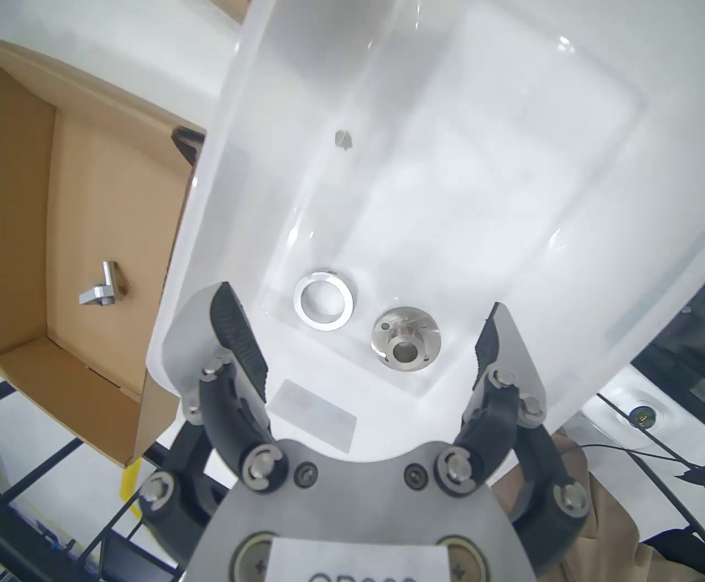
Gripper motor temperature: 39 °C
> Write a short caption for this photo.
A robot gripper reaches over a white plastic bin holding a few metal parts.
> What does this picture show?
Your open two-fingered gripper is above a white bin containing a metal ring, a flanged metal part and a small metal piece, with an open cardboard box to the left holding another metal part.
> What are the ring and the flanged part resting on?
They are resting on the bottom of a smooth white plastic bin.
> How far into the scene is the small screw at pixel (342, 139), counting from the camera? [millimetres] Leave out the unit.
174
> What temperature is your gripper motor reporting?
39 °C
